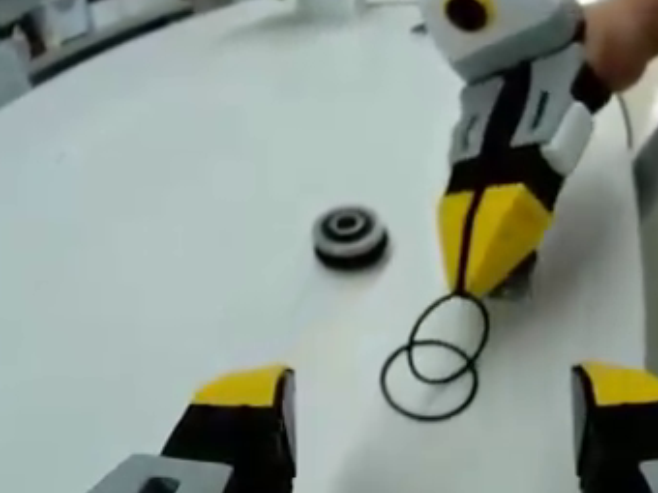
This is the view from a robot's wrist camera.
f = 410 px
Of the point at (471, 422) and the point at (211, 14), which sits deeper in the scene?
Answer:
the point at (211, 14)
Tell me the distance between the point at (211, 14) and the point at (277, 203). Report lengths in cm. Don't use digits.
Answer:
one hundred eleven centimetres
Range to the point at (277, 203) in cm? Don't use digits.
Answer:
thirty centimetres
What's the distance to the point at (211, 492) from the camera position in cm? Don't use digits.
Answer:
six centimetres
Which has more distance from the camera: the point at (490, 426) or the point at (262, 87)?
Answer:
the point at (262, 87)
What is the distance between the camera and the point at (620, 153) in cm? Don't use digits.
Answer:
twenty-eight centimetres
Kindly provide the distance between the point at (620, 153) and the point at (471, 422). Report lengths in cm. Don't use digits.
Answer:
twenty-eight centimetres
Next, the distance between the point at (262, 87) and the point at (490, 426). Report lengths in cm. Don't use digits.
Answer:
forty-seven centimetres
